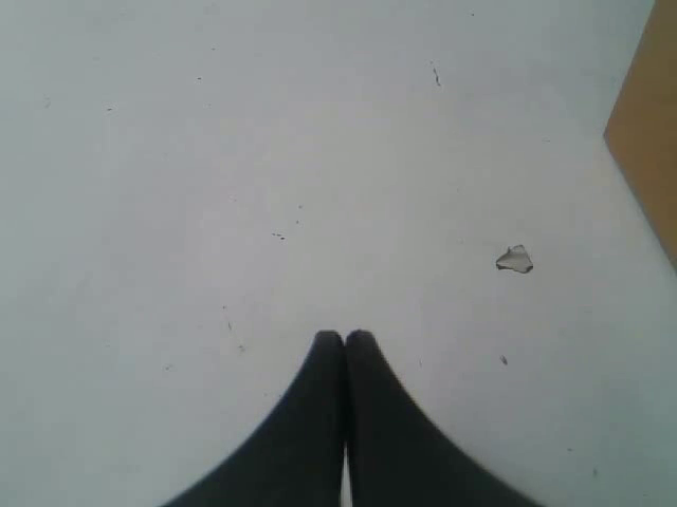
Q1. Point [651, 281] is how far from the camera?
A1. 0.295 metres.

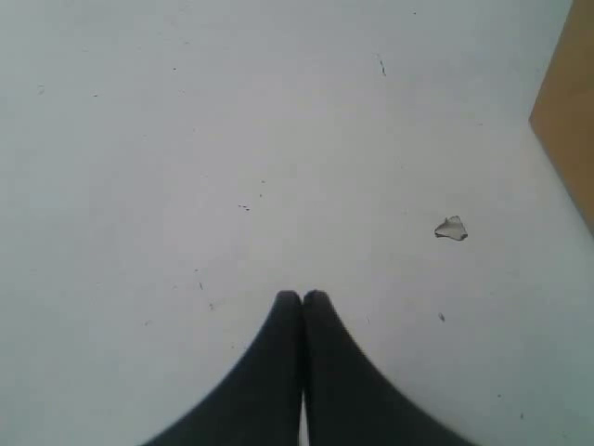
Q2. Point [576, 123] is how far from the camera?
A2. 0.307 metres.

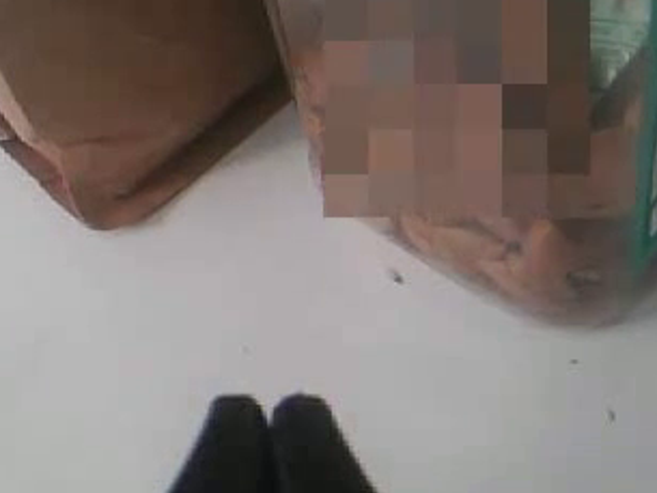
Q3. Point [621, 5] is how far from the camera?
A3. 0.169 metres.

